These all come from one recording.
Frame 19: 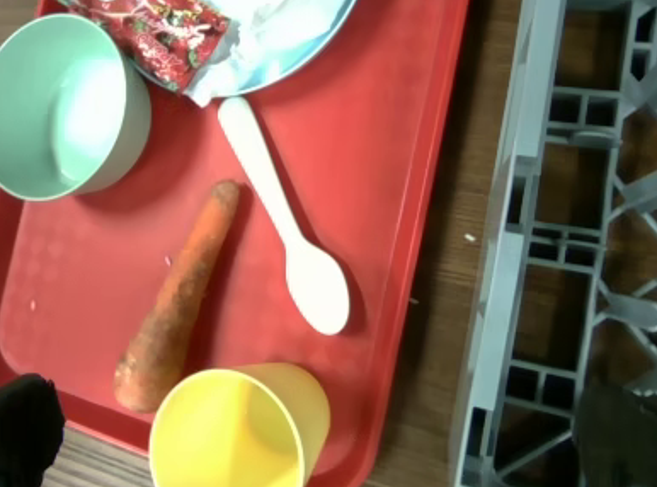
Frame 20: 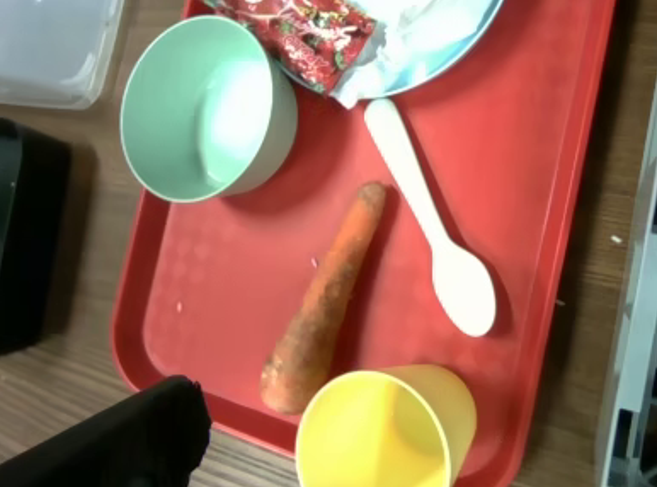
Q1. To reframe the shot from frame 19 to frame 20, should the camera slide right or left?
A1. Left

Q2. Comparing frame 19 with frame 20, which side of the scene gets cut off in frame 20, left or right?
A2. Right

